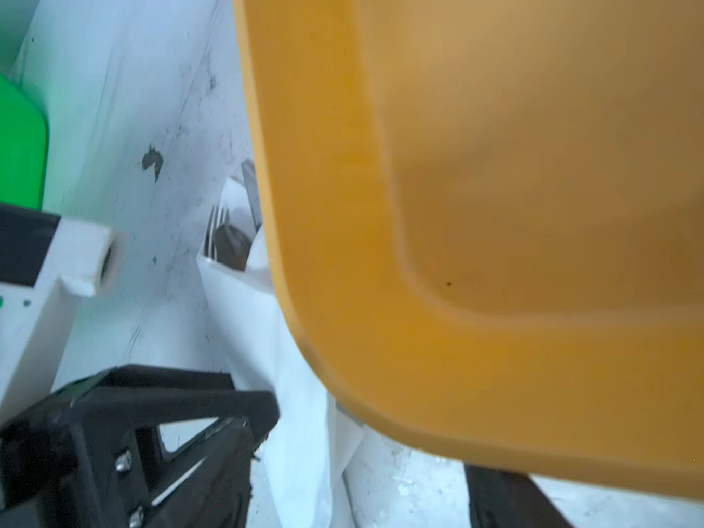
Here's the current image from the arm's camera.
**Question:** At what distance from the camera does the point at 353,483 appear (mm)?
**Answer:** The point at 353,483 sits about 182 mm away.

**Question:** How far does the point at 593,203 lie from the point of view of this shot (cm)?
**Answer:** Around 11.1 cm.

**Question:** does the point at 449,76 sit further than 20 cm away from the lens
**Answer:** no

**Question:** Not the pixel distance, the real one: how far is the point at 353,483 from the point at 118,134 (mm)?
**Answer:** I'd say 318 mm.

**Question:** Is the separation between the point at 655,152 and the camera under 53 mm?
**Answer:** no

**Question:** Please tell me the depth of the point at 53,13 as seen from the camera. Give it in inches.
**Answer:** About 14.8 in from the camera.

